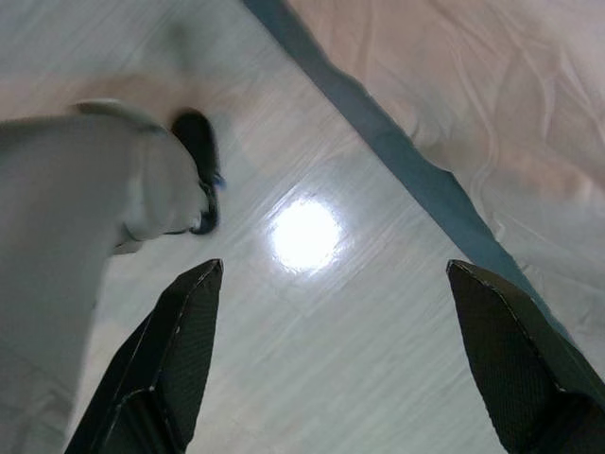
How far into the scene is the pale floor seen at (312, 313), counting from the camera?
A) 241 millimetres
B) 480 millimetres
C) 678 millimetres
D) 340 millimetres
C) 678 millimetres
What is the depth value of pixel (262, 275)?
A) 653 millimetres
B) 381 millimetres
A) 653 millimetres
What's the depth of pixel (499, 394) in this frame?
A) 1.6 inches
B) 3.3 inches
B) 3.3 inches
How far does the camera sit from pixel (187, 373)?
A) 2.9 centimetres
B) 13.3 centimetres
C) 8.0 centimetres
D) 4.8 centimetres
C) 8.0 centimetres
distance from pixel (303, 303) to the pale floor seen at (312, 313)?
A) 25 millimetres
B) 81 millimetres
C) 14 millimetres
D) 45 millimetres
A) 25 millimetres
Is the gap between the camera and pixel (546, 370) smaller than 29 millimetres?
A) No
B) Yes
A) No
